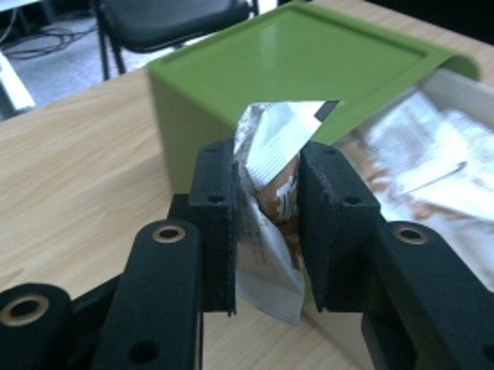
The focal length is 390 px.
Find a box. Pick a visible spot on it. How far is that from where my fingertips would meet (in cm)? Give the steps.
Where the fingertips would meet: pixel (263, 187), depth ~ 11.4 cm
Box: pixel (300, 54), depth ~ 23.8 cm
Forward = object depth - fingertip depth = 23.8 - 11.4 = 12.4 cm
Right of the fingertips ~ 3.4 cm
Down from the fingertips ~ -7.3 cm
Straight-line distance = sqrt(forward**2 + right**2 + down**2) = sqrt(12.4**2 + 3.4**2 + (-7.3)**2) = 14.8 cm
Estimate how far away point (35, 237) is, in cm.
30.0
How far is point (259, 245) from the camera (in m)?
0.097
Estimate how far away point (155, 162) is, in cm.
35.5
